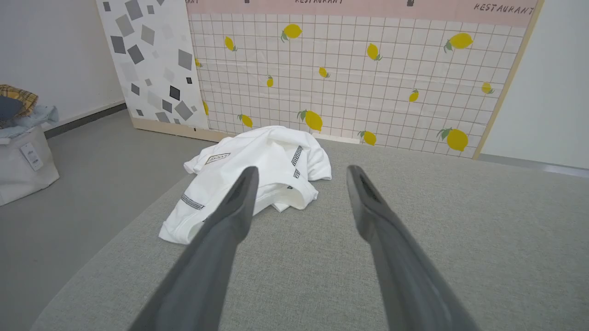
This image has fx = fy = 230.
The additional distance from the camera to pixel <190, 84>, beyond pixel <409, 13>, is 368 mm.
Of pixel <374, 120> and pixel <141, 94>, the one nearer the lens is pixel <374, 120>.
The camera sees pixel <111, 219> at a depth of 774 mm.
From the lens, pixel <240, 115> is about 1107 mm away.
